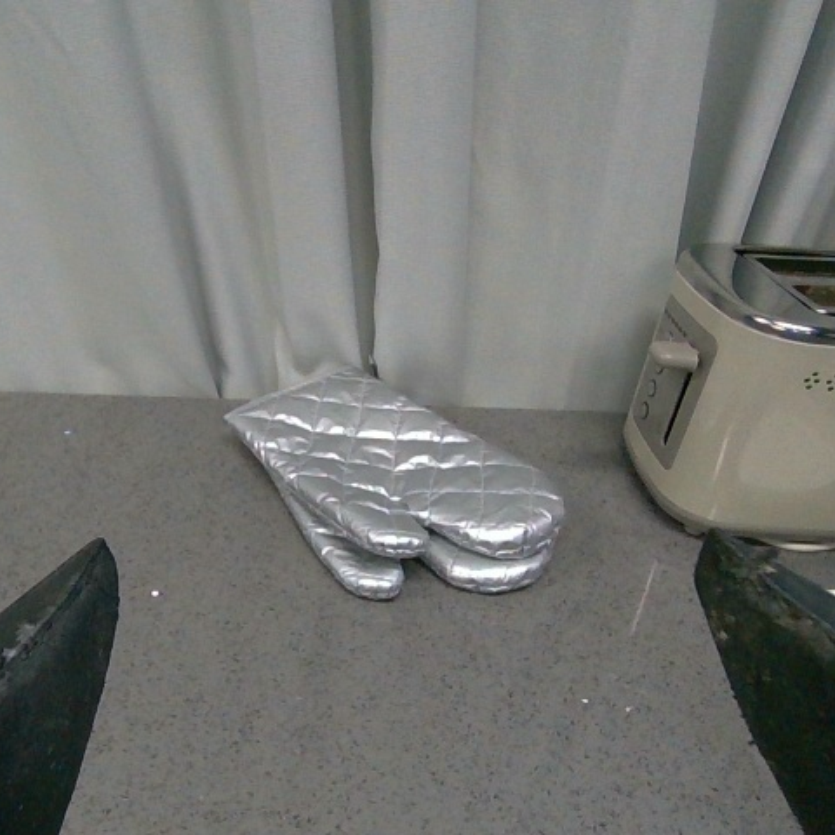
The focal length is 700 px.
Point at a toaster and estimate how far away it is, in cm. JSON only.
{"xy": [757, 427], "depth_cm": 47.0}
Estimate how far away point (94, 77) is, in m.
0.532
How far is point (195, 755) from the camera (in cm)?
37.4
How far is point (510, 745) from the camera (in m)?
0.383
